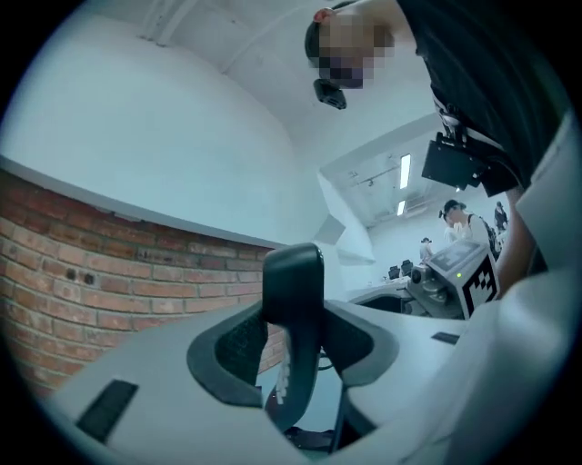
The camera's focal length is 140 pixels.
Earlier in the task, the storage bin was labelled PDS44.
Q: the spot at pixel (332,308) or the spot at pixel (318,172) nearer to camera
A: spot at pixel (332,308)
Q: Nearer to camera: the point @ (293,300), or the spot at pixel (213,239)?
A: point @ (293,300)
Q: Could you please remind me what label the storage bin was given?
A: PDS44
Q: dist the spot at pixel (318,172) to the point @ (293,300) in millimeters? Digits only.
A: 1269
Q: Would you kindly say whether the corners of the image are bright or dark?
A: They are dark.
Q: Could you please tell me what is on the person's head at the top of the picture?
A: A dark cap or headgear
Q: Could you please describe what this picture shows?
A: A fisheye view from a gripper shows a room with a partly brick wall, a person in dark clothing leaning in at the upper right, and other people in the background.
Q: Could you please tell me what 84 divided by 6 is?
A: 14
